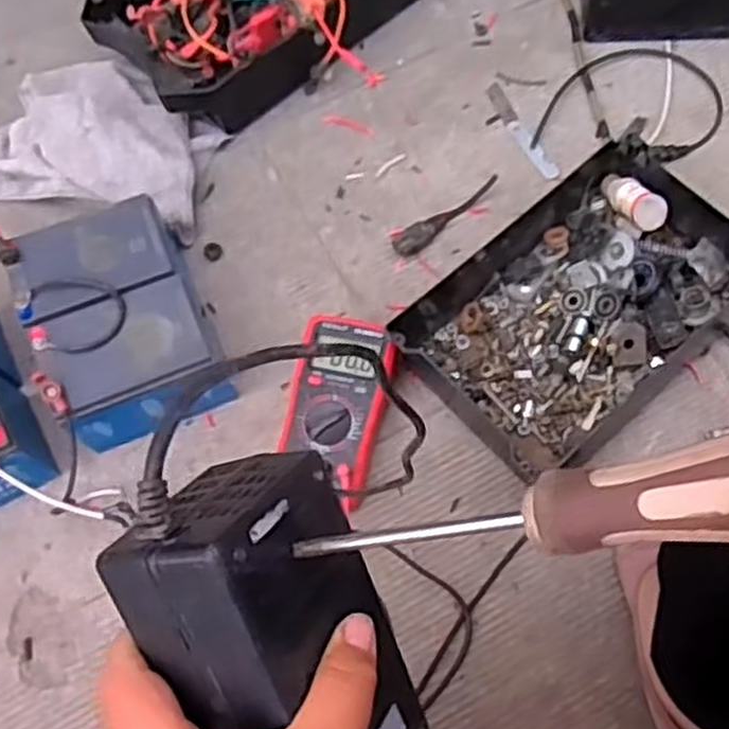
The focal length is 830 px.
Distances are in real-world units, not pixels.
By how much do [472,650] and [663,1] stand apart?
74.7cm

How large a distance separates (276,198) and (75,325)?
0.27 m

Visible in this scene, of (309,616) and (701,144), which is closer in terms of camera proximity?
(309,616)

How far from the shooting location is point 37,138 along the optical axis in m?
0.98

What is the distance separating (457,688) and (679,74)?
2.401ft

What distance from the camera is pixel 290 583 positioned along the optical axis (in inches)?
11.92

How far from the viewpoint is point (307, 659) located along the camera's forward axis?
0.30 meters

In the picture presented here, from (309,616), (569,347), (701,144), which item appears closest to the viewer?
(309,616)

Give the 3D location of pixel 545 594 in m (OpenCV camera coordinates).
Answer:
(0.170, 0.216, 0.742)

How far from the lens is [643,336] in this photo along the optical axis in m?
0.79

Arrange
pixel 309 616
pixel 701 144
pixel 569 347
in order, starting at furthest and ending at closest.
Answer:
1. pixel 701 144
2. pixel 569 347
3. pixel 309 616

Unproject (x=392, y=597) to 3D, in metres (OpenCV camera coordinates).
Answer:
(0.028, 0.217, 0.752)

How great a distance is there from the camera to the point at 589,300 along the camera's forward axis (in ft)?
2.70

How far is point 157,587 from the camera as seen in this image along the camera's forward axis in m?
0.29

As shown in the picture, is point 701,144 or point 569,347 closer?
point 569,347

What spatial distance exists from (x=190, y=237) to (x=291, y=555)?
69.2 cm

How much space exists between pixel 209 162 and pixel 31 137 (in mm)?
190

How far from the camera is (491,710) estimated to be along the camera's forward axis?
27.84 inches

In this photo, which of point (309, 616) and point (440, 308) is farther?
point (440, 308)

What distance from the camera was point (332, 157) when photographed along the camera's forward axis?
973mm

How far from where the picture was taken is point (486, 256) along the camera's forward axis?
2.784 feet

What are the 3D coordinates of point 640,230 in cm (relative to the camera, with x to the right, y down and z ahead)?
(28.3, -13.4, 82.8)

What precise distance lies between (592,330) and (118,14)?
2.090ft
